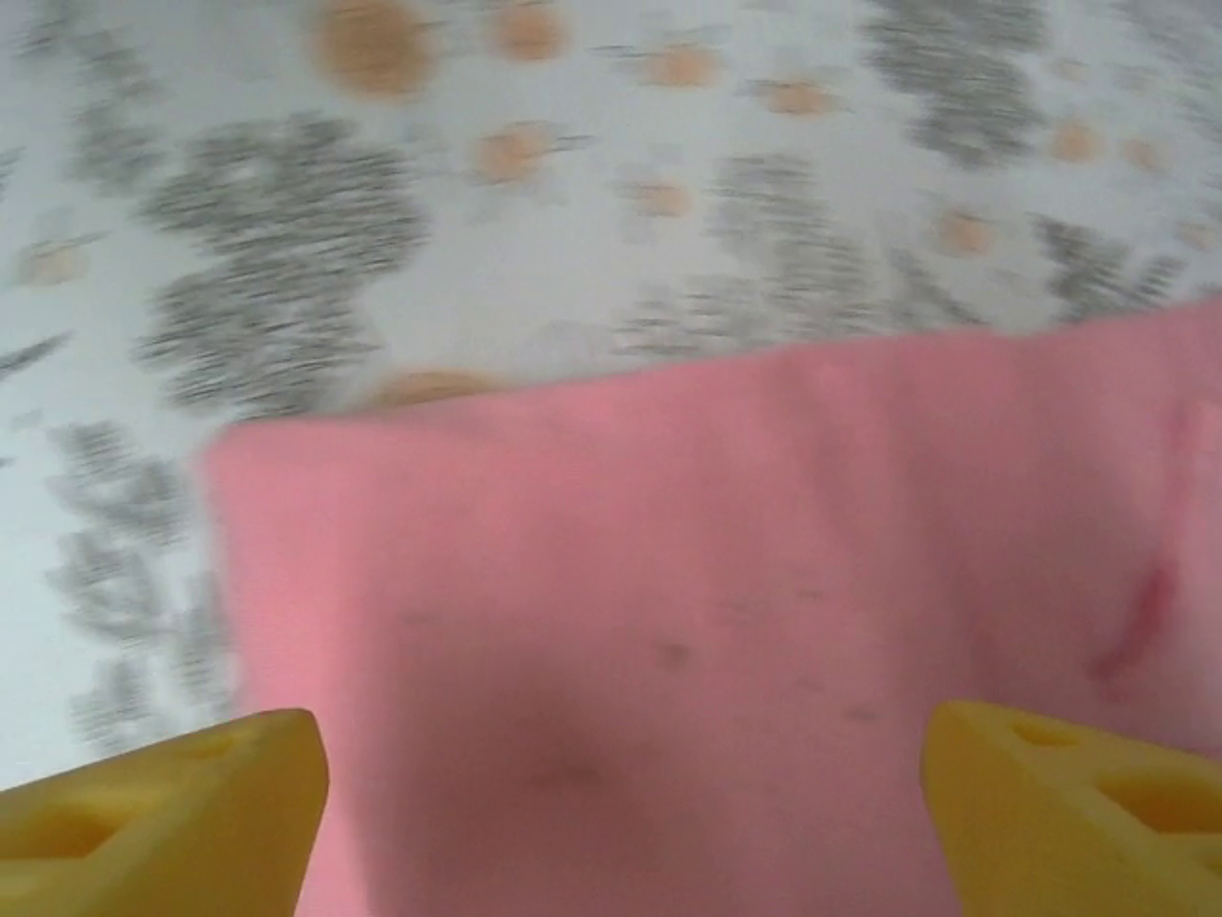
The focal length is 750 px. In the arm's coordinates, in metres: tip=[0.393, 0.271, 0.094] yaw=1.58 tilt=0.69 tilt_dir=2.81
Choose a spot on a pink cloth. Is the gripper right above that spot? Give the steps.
Pink cloth: at (621, 639)
Going straight down, the gripper lands at: (547, 696)
Gap right in the image: about 0.015 m
Gap up in the image: about 0.011 m
Image right, in the arm's axes = (cos(yaw), sin(yaw)) = (cos(1.58), sin(1.58)) = (-0.009, 1.000)
Image up, in the arm's axes = (-sin(yaw), cos(yaw)) = (-1.000, -0.009)
Move = gap right * image right + gap up * image up = 0.015 * (-0.009, 1.000) + 0.011 * (-1.000, -0.009) = (-0.011, 0.015) m
New position = tip + move = (0.393, 0.271) + (-0.011, 0.015) = (0.382, 0.286) m
Distance to move = sqrt((-0.011)^2 + 0.015^2) = 0.019 m
Lined up (within 0.02 m)? 0.019 < 0.02, so yes
